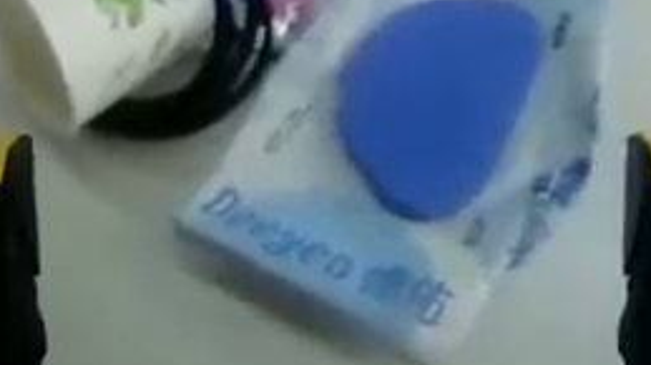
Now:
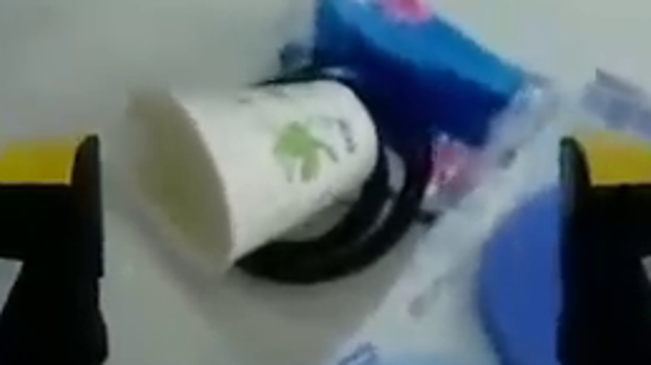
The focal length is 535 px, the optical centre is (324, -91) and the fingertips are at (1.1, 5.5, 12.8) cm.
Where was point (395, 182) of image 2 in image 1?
[240, 25]
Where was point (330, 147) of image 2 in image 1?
out of view
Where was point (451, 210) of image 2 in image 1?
[296, 43]
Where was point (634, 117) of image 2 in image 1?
out of view
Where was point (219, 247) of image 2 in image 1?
[67, 113]
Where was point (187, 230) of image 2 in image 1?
[43, 100]
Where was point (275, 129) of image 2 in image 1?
out of view
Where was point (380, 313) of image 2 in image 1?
[235, 152]
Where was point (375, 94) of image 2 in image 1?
out of view
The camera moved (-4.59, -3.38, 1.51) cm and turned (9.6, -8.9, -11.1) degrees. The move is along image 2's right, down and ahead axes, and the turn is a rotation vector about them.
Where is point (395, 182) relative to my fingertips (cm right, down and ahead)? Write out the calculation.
In image 1: (240, 25)
Lens distortion: too large to triangulate
Depth by eye ≈ 21.7 cm
Right of the camera ≈ 3.2 cm
Down from the camera ≈ 12.3 cm
From the fingertips = (right, down, depth) - fingertips = (3.2, 12.3, 21.7) - (1.1, 5.5, 12.8) = (2.1, 6.8, 8.9) cm
Between the fingers? no
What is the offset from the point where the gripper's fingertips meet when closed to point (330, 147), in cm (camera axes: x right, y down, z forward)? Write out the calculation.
In image 1: out of view, so can't triangulate
Depth by eye ≈ 18.9 cm
Right of the camera ≈ 0.2 cm
Down from the camera ≈ 9.1 cm
From the fingertips = (right, down, depth) - fingertips = (0.2, 9.1, 18.9) - (1.1, 5.5, 12.8) = (-0.9, 3.6, 6.1) cm
Between the fingers? no
